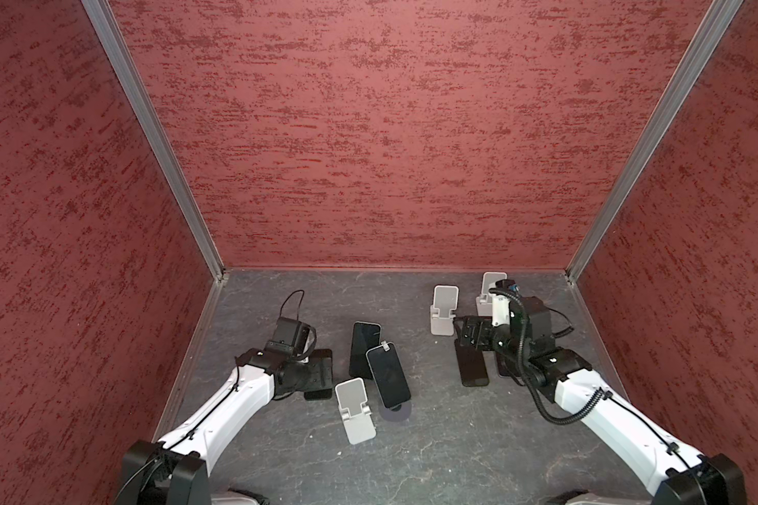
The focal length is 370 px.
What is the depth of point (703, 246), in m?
0.776
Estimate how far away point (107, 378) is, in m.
0.767
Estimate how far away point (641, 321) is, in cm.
95.4
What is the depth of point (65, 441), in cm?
66.6
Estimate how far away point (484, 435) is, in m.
0.891
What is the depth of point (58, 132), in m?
0.648
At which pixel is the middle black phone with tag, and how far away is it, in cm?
(472, 364), 101.4 cm
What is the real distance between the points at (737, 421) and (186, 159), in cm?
134.9
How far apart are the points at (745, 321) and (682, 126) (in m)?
0.459
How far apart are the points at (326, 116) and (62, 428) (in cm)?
81.9
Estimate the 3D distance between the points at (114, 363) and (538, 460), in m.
0.958
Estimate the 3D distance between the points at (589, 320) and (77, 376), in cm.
132.1
